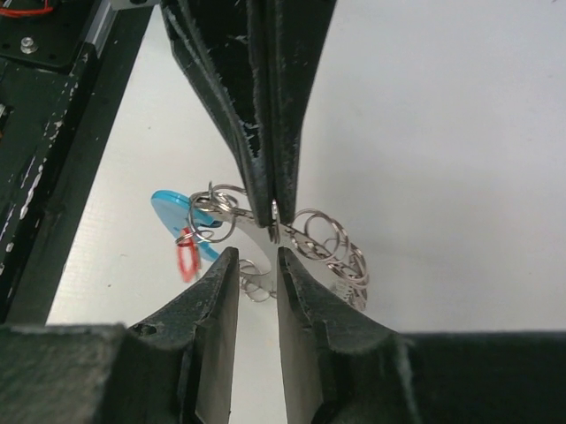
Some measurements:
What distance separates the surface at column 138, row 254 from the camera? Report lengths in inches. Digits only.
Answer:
11.5
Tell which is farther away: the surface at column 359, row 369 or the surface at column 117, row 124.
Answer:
surface at column 117, row 124
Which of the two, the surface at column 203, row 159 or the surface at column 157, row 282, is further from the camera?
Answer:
surface at column 203, row 159
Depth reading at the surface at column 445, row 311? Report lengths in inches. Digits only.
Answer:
13.3
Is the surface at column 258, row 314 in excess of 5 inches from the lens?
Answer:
Yes.
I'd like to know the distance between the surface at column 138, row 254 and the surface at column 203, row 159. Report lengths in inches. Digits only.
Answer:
4.0
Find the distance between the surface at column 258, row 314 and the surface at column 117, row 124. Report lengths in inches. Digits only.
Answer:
8.1
